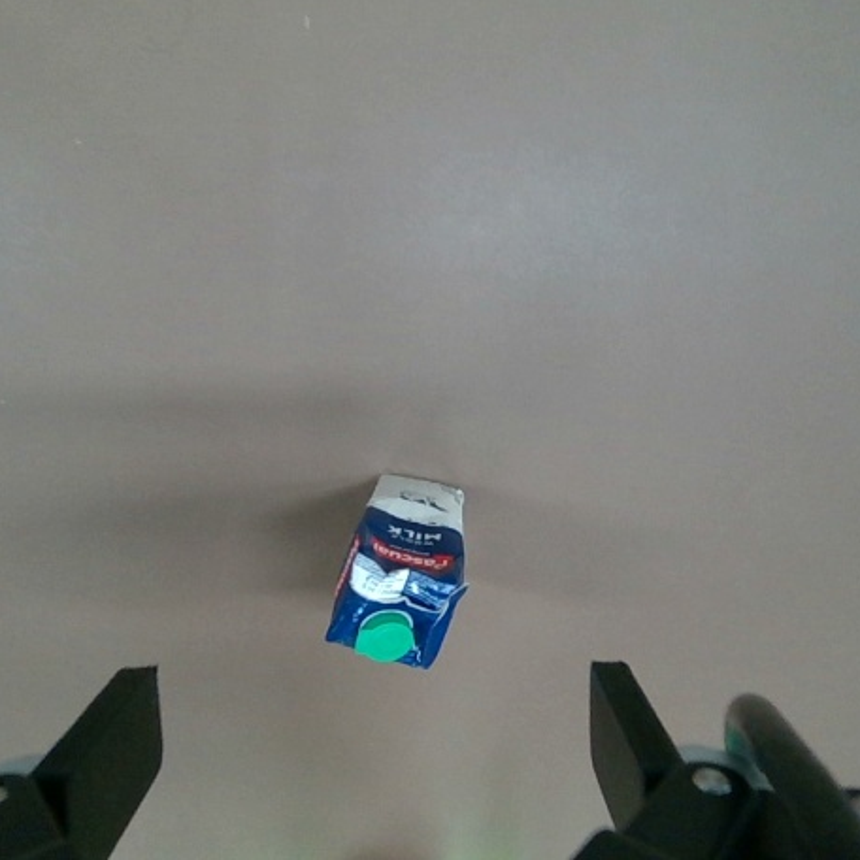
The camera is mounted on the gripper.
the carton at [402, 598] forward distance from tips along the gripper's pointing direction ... 10.3 in.
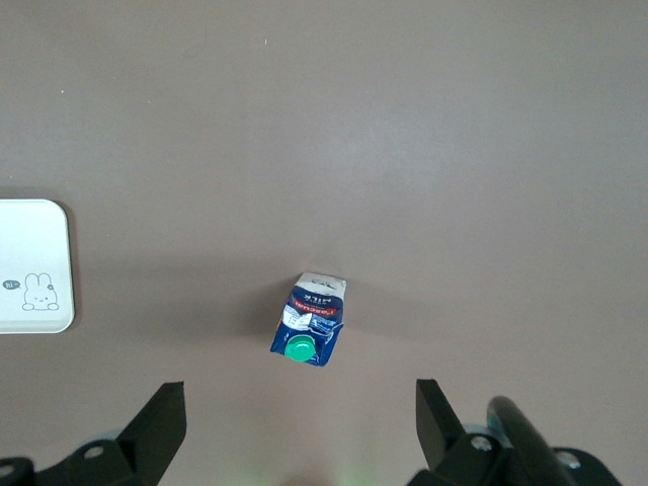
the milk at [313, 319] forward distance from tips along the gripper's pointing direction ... 11.2 in.
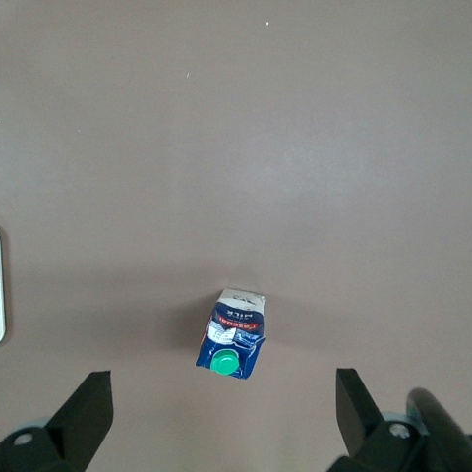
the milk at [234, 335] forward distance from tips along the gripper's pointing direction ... 11.6 in.
